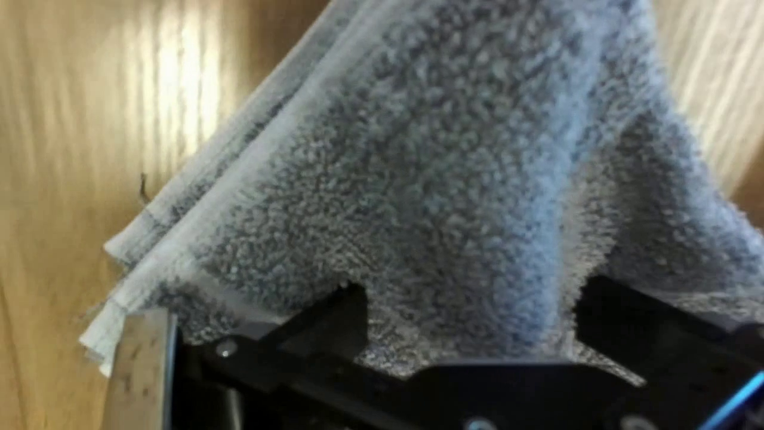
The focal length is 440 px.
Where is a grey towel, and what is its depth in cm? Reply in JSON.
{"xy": [455, 165], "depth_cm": 10.0}
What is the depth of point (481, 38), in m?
0.088
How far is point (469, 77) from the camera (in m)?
0.091
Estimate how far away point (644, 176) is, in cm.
11.2
